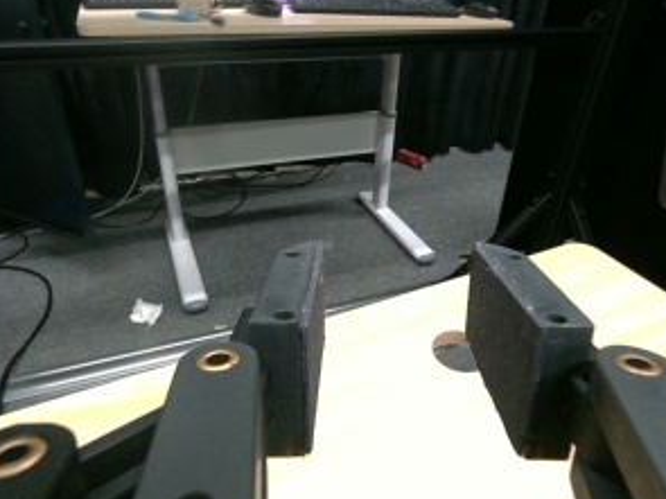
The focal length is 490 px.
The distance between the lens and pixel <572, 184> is 1.35 meters.
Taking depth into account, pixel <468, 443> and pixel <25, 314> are 1.37 meters apart.
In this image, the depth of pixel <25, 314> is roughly 1.35 meters.
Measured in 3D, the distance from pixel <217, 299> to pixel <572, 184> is 1.06 meters.
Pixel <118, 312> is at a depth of 1.37 meters.
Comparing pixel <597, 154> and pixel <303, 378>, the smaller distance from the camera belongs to pixel <303, 378>.
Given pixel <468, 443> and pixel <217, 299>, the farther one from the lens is pixel <217, 299>.
